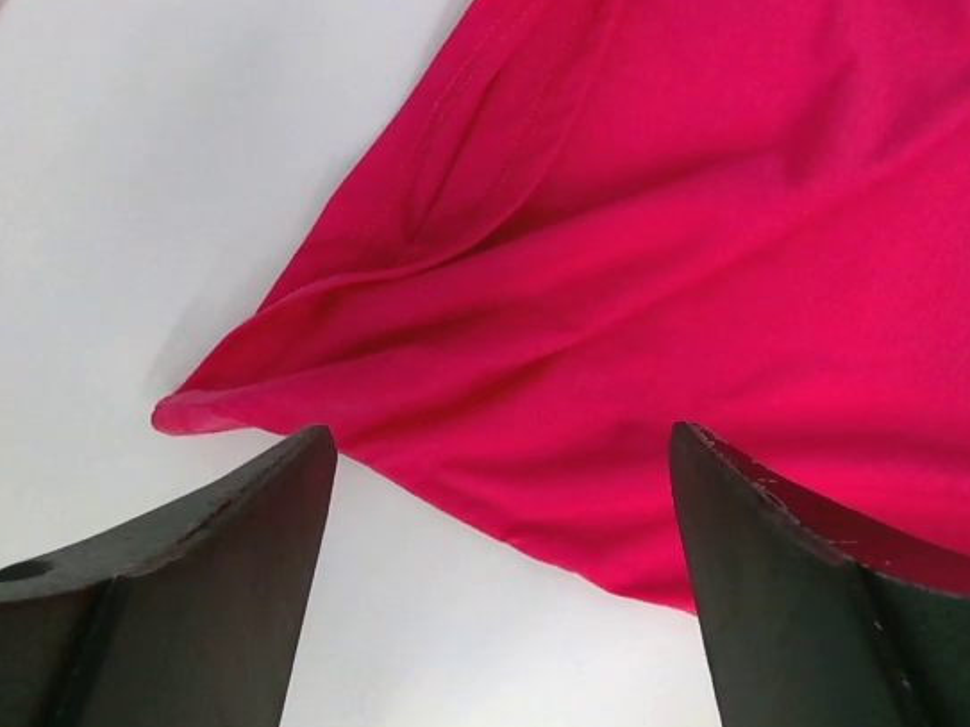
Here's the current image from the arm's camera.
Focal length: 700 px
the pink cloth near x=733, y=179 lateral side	right
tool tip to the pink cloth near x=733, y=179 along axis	5.3 inches
